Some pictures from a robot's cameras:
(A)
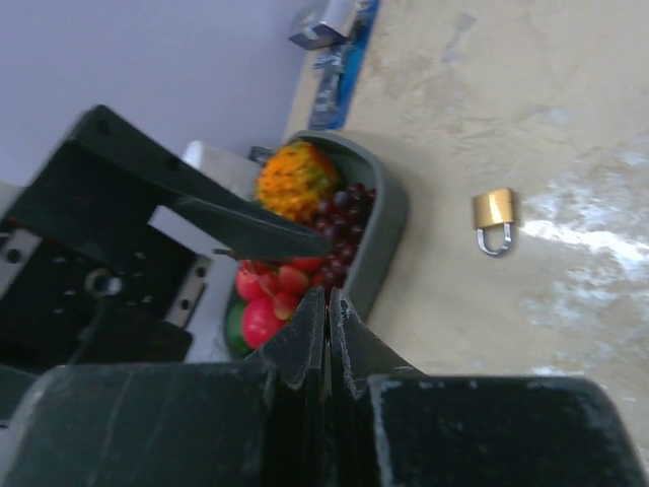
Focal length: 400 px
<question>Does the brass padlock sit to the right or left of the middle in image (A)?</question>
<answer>right</answer>
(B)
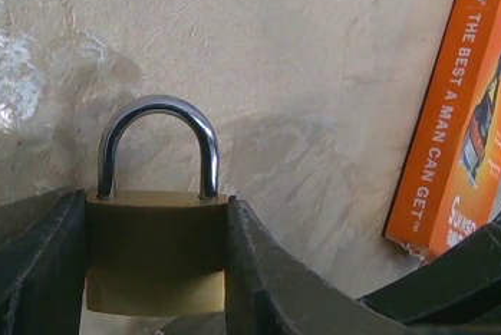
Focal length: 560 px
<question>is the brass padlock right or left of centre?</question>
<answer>left</answer>
